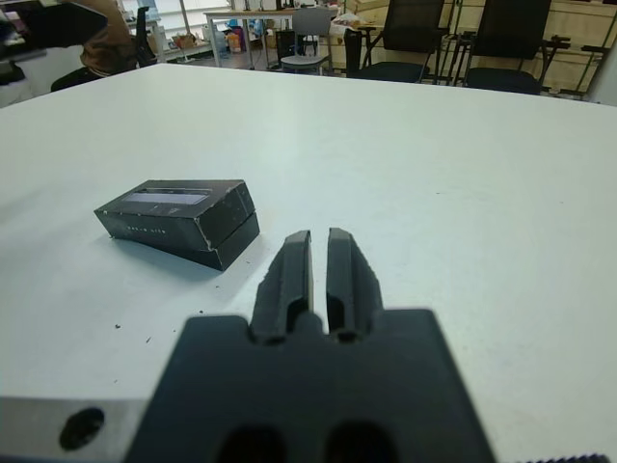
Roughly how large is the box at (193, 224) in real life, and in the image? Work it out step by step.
True size ≈ 12.1 cm
Edge pixels: (102, 224), (257, 224)
Apparent size = 257 − 102 = 155 px
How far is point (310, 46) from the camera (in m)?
2.494
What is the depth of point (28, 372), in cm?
14.2
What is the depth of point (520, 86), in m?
1.507
